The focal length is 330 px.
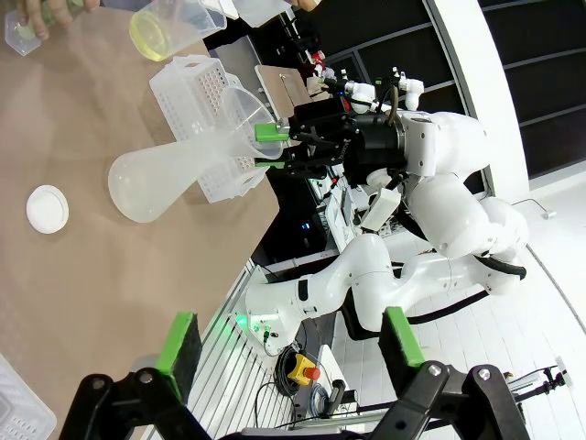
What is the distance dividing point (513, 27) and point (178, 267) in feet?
15.195

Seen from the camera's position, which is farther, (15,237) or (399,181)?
(399,181)

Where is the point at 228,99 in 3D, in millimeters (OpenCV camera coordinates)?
(-70, -141, 350)

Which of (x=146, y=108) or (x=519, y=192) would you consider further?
(x=519, y=192)

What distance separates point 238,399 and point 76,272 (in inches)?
21.75

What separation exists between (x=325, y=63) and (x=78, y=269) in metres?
4.539

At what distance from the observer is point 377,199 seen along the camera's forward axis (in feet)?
1.170

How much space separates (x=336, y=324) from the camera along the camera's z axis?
11.899ft

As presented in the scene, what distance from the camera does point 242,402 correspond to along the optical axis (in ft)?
2.382

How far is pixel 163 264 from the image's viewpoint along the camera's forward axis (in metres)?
0.462

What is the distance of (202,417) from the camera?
0.592 m

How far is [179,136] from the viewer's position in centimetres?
57.5

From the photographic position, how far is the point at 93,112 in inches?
15.74

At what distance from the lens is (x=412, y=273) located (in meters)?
0.702

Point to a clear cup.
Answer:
(179,20)

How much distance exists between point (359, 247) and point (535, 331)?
2403 millimetres

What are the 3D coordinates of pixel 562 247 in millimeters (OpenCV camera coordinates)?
(2827, 231, 2634)
